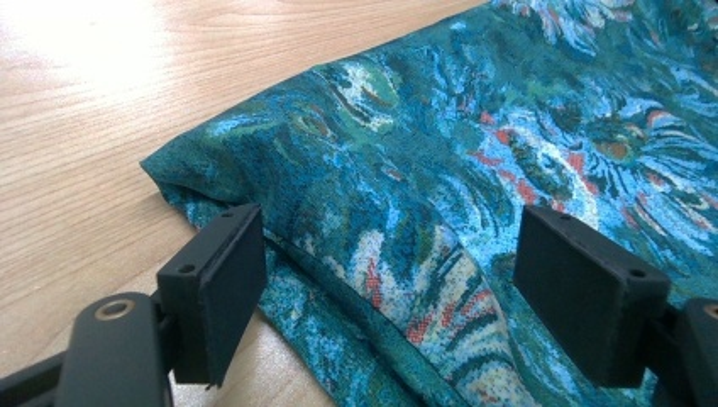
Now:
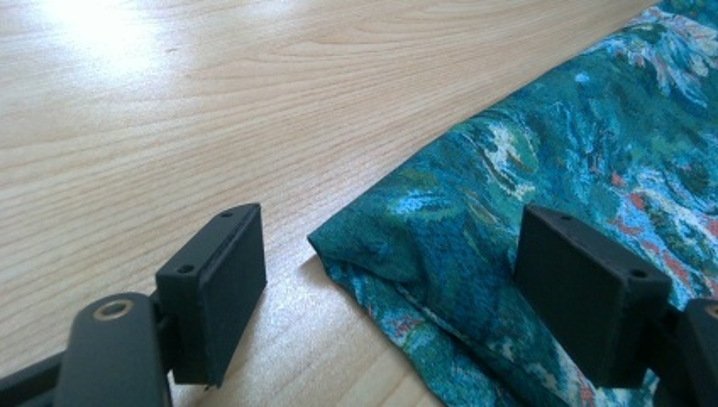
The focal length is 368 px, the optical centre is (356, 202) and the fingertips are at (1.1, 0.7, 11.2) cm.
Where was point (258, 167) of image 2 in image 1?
[166, 121]
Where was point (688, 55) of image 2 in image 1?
[583, 6]
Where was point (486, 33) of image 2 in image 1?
[413, 1]
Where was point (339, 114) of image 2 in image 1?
[251, 75]
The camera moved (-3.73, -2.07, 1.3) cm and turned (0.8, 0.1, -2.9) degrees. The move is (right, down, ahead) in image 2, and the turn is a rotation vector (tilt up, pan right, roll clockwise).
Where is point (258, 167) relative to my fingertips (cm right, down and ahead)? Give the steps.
Match in image 1: (166, 121)
Lens distortion: small
Corrected for the turn = (166, 121) rotated by (-0.8, -0.1, 2.9) degrees = (170, 117)
Disparity in x = 170 − 258 = -88 px
Pixels from centre = 170 − 356 = -186 px
Depth = (focal length × move right − pixels from centre × move ahead) ÷ disparity = (368 × (-3.73) − (-186) × 1.3) ÷ (-88) = (-1372.64 − (-241.8)) ÷ (-88) = -1130.84 ÷ (-88) = 12.9 cm
Right of the camera = (x − centre x) × depth ÷ focal length = (258 − 356) × 12.9 ÷ 368 = -3.4 cm
Down from the camera = (y − centre y) × depth ÷ focal length = (167 − 202) × 12.9 ÷ 368 = -1.2 cm
From the fingertips = (right, down, depth) − fingertips = (-3.4, -1.2, 12.9) − (1.1, 0.7, 11.2) = (-4.5, -1.9, 1.7) cm
Would closing now pinch that exact spot? no
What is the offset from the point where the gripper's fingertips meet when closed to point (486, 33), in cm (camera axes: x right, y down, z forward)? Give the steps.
Match in image 1: (413, 1)
Lens distortion: small
Corrected for the turn = (413, 1) rotated by (-0.8, -0.1, 2.9) degrees = (422, 11)
Disparity in x = 422 − 486 = -64 px
Pixels from centre = 422 − 356 = 66 px
Depth = (focal length × move right − pixels from centre × move ahead) ÷ disparity = (368 × (-3.73) − 66 × 1.3) ÷ (-64) = (-1372.64 − 85.8) ÷ (-64) = -1458.44 ÷ (-64) = 22.8 cm
Right of the camera = (x − centre x) × depth ÷ focal length = (486 − 356) × 22.8 ÷ 368 = 8.1 cm
Down from the camera = (y − centre y) × depth ÷ focal length = (33 − 202) × 22.8 ÷ 368 = -10.5 cm
From the fingertips = (right, down, depth) − fingertips = (8.1, -10.5, 22.8) − (1.1, 0.7, 11.2) = (7.0, -11.2, 11.6) cm
Would closing now pinch that exact spot? no
